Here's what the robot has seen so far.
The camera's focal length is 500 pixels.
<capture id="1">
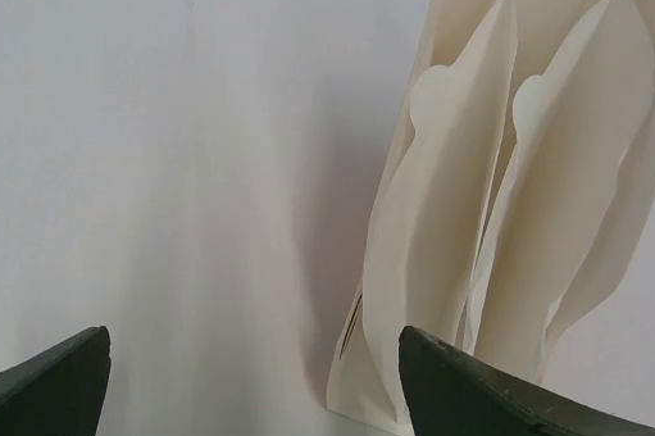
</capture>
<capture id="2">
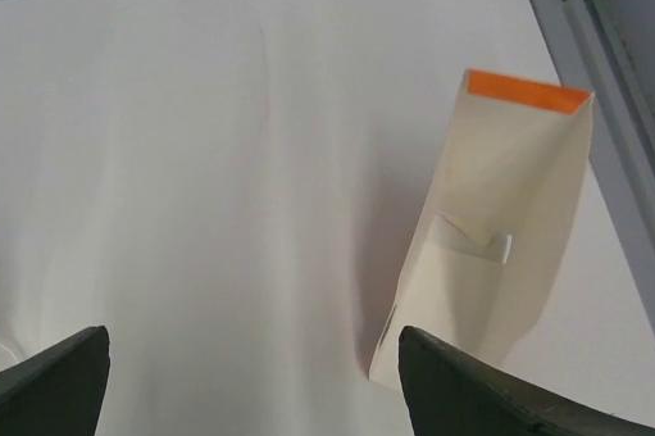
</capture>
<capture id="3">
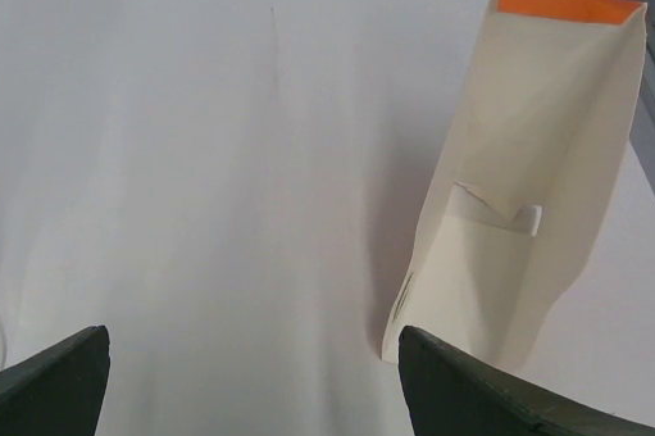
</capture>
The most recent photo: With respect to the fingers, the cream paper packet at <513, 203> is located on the right.
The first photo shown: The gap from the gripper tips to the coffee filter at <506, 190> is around 0.082 m.
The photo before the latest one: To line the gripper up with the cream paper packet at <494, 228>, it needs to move 0.151 m right.
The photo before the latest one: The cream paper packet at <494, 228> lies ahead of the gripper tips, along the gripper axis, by 0.143 m.
